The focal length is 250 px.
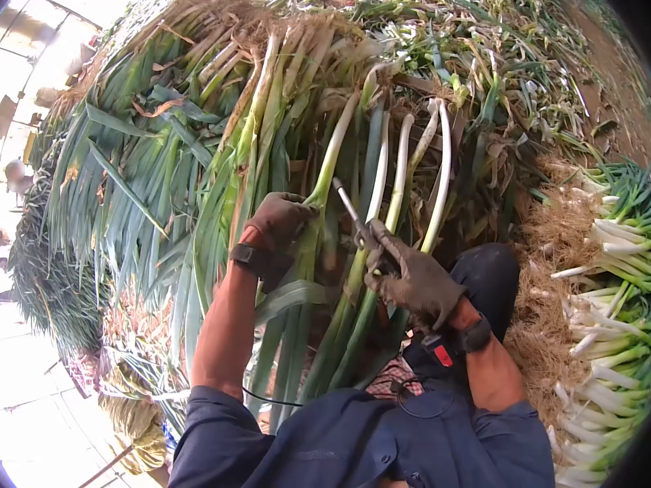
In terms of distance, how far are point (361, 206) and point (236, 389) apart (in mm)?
408

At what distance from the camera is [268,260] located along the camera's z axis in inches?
14.97

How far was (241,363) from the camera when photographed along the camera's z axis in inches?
11.81

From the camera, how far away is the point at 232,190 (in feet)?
1.492

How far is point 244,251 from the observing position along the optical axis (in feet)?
1.115

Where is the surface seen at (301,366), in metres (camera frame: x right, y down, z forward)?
(-0.037, 0.204, 0.380)

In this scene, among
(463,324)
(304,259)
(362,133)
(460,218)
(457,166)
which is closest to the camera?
(463,324)

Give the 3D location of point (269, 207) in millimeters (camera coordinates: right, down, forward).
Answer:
(-86, -57, 376)

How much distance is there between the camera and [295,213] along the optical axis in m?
0.389

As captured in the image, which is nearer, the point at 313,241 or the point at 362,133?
the point at 313,241

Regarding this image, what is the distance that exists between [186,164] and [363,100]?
43.5 cm

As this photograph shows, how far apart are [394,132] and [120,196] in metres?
0.682

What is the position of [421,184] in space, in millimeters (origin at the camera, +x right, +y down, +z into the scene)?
(313, -190, 759)

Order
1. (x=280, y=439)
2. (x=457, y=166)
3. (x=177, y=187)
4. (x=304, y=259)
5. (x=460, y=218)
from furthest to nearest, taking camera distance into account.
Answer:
(x=460, y=218), (x=457, y=166), (x=177, y=187), (x=304, y=259), (x=280, y=439)

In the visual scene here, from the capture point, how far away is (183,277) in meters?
0.505

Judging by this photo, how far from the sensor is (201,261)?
1.541ft

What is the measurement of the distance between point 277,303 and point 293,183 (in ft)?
0.948

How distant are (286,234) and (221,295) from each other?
13.9 centimetres

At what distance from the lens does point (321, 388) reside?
364 millimetres

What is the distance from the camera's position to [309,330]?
39.4 cm

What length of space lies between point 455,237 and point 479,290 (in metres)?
0.515

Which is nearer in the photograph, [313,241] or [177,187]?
[313,241]
